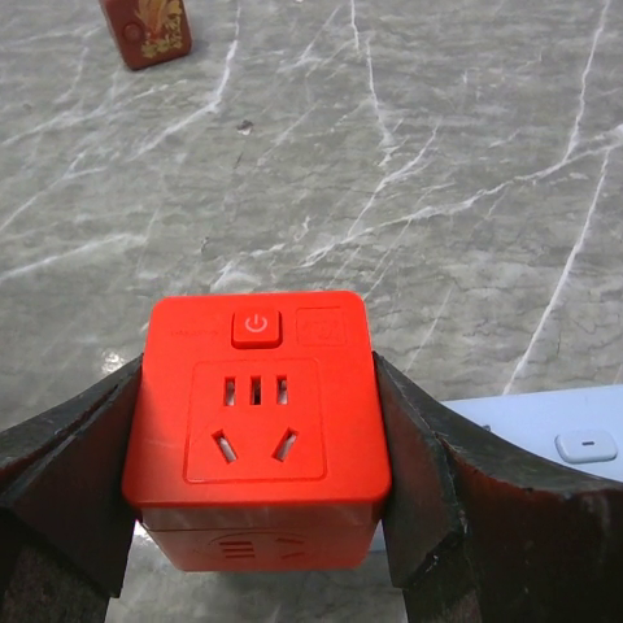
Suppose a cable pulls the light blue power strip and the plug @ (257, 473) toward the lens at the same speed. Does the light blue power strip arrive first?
No.
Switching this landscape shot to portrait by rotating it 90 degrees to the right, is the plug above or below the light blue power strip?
Above.
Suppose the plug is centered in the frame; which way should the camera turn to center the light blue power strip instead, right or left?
Right.
